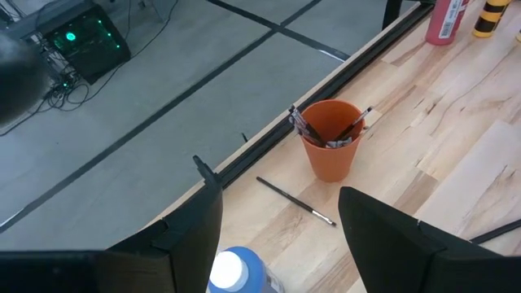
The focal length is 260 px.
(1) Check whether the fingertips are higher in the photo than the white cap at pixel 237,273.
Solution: yes
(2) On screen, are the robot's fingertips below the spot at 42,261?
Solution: no
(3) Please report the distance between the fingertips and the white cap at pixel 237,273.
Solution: roughly 0.119 m
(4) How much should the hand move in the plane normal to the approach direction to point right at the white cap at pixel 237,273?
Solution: left: 0.029 m; down: 0.100 m
